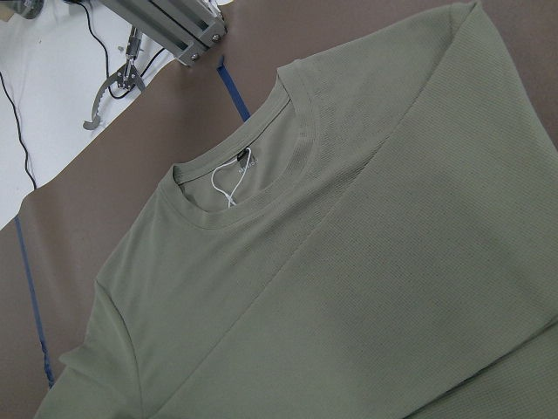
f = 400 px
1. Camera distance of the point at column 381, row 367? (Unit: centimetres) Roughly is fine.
I'd say 32 cm.
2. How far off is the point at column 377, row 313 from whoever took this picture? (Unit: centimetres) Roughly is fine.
Roughly 33 cm.
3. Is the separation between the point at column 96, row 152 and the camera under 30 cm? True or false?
False.
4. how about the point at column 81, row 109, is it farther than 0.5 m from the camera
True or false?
True.
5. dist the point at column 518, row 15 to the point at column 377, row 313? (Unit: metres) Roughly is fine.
0.27 m or so.
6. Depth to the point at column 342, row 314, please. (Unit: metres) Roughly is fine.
It's roughly 0.34 m from the lens.
